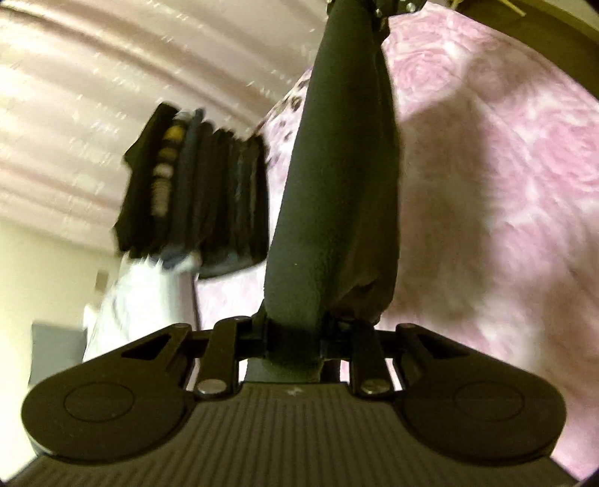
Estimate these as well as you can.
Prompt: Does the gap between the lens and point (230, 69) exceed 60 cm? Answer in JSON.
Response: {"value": true}

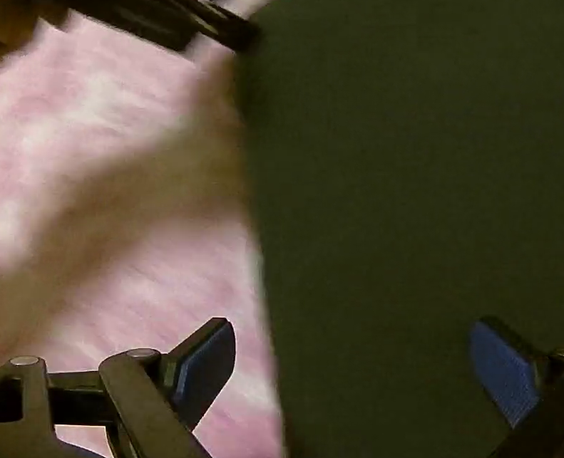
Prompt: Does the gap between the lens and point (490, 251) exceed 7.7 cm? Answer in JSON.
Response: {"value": true}

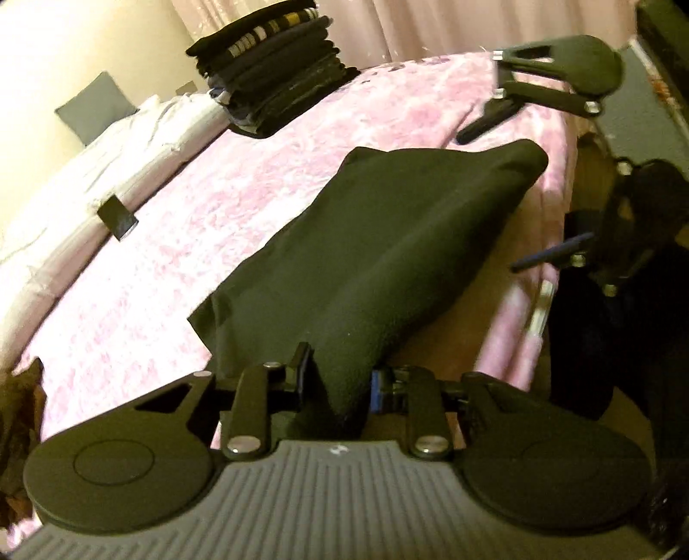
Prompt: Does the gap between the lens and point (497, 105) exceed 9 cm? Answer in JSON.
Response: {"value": true}

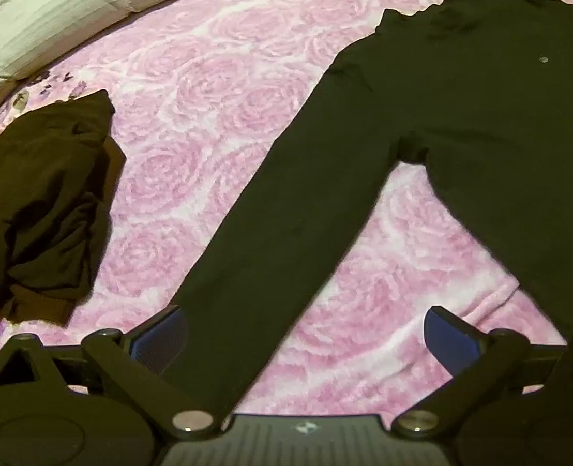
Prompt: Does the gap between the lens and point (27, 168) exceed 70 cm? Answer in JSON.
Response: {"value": false}

